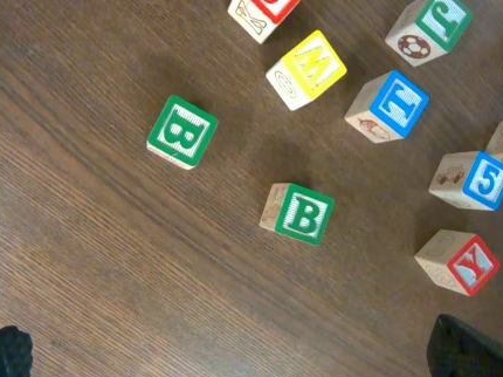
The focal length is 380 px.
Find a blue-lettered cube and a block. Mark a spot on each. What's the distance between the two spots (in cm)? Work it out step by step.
Blue-lettered cube: pixel (470, 183), depth ≈ 23.8 cm
Block: pixel (309, 69), depth ≈ 21.6 cm
Gap across the image ≈ 12.5 cm
Depth gap = 23.8 - 21.6 = 2.2 cm
Distance = sqrt(gap across the image^2 + depth gap^2) = sqrt(12.5^2 + 2.2^2) = 12.7 cm
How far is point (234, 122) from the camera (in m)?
0.241
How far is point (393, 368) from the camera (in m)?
0.271
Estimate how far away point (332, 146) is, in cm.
25.4
